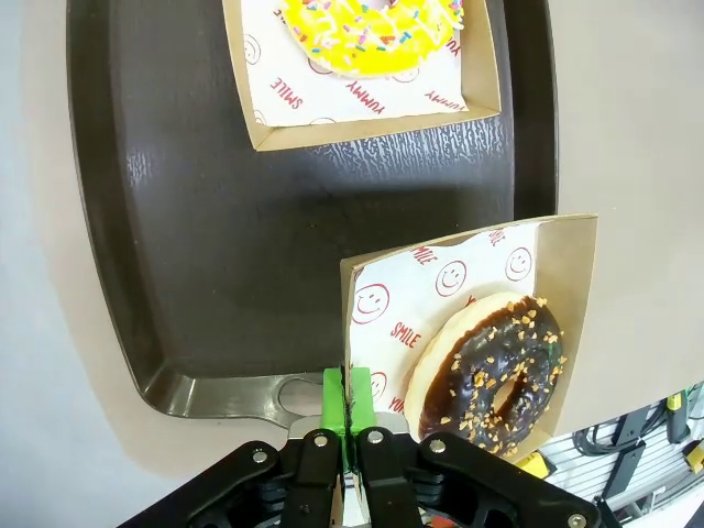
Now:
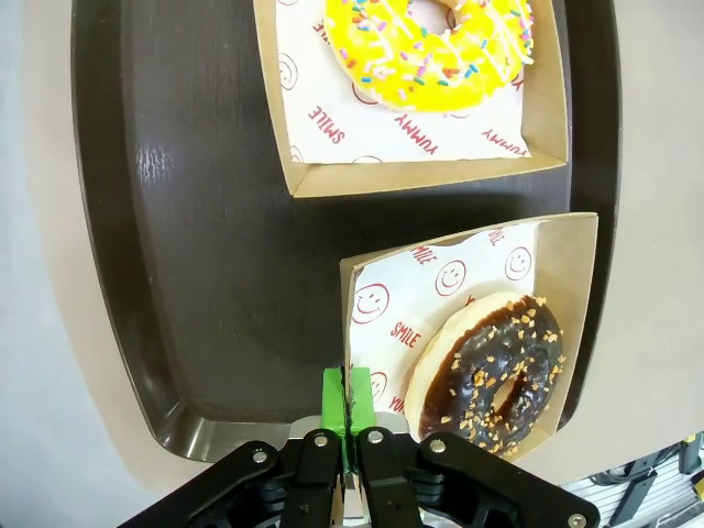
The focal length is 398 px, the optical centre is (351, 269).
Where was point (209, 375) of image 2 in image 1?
[191, 331]
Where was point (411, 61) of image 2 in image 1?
[353, 31]
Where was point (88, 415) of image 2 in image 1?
[80, 384]
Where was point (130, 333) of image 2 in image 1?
[118, 292]
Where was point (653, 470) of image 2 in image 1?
[641, 440]
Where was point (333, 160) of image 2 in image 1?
[293, 123]
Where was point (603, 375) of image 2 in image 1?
hidden
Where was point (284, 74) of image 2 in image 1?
[248, 51]
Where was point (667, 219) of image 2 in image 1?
[616, 171]
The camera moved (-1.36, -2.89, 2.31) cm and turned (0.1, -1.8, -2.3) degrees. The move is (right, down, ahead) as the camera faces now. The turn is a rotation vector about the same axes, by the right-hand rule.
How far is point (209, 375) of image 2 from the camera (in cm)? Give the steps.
In image 1: (191, 331)
Lens distortion: too large to triangulate
Depth by eye ≈ 24.1 cm
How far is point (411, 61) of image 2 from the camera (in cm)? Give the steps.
In image 1: (353, 31)
Lens distortion: too large to triangulate
Depth by eye ≈ 14.5 cm
